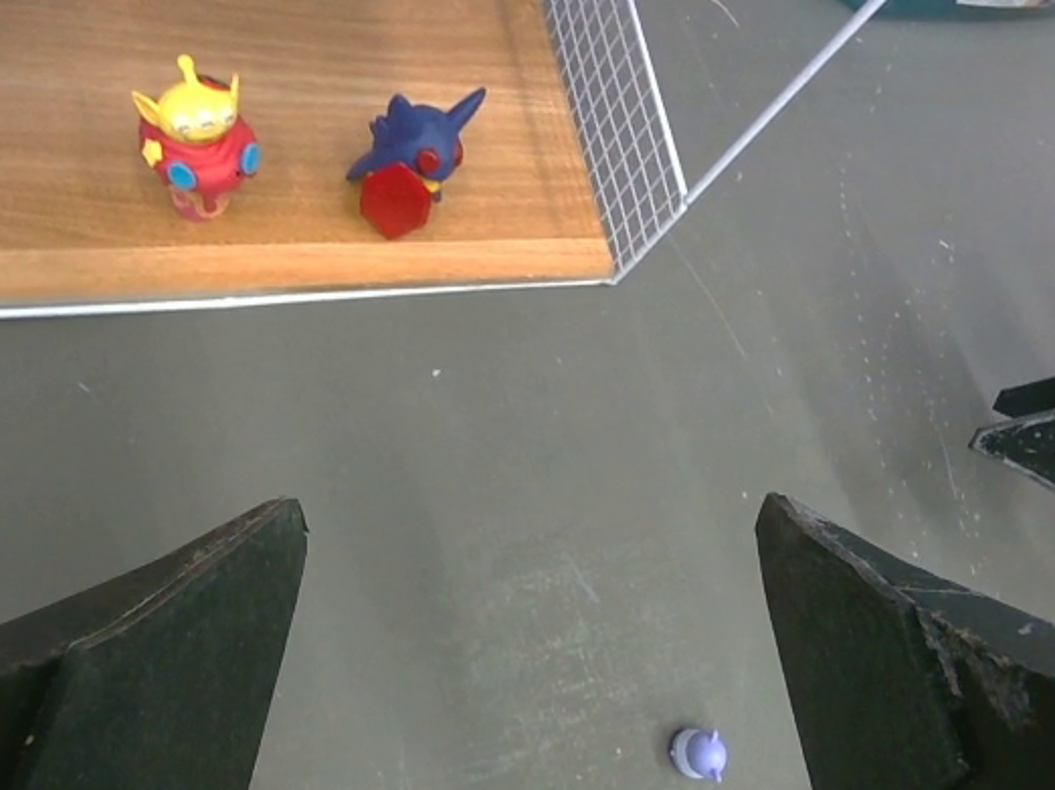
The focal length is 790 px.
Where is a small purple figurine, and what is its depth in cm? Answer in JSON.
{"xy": [698, 752], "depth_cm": 33.1}
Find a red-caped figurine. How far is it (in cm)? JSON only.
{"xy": [199, 146], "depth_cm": 28.6}
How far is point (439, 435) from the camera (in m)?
0.355
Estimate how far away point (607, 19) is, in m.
0.390
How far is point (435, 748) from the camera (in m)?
0.313
